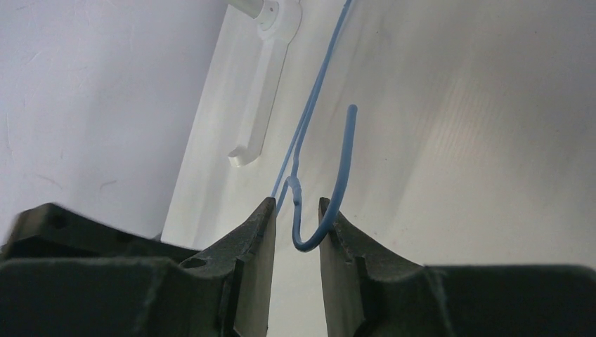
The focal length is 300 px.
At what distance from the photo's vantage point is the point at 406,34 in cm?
22.7

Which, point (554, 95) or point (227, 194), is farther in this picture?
point (227, 194)

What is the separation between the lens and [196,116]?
62.2 centimetres

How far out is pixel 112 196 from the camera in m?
0.643

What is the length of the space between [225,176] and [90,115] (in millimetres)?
349

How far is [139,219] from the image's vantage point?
68.7 centimetres

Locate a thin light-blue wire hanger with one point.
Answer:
[342, 161]

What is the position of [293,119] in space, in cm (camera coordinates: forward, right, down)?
(32.8, -0.8, -5.3)

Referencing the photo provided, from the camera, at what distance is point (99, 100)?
0.584m

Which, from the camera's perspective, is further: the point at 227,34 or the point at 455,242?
the point at 227,34

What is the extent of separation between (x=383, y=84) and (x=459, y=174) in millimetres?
96

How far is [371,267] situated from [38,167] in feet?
2.324

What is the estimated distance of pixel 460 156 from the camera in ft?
0.582

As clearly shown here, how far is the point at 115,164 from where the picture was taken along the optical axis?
630mm

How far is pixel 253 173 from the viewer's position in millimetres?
376

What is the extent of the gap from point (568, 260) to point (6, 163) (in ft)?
2.499

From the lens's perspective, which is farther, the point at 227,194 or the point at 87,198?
the point at 87,198

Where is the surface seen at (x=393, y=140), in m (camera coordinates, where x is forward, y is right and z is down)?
(0.217, 0.067, -0.020)
